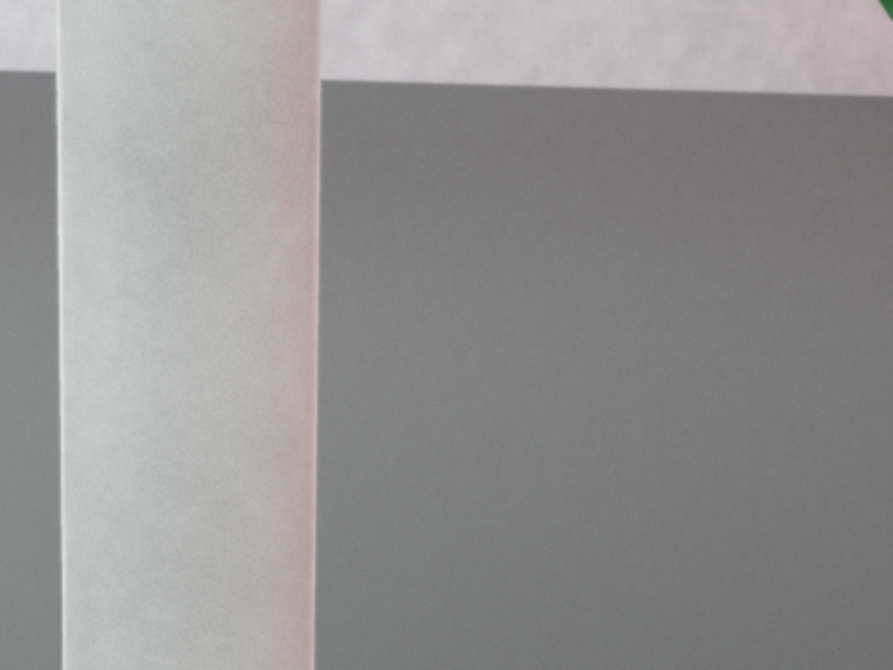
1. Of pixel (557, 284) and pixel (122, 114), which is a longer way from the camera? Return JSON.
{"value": "pixel (557, 284)"}
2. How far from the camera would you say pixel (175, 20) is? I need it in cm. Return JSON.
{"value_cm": 44}
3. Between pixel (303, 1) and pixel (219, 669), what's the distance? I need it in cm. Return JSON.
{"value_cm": 12}
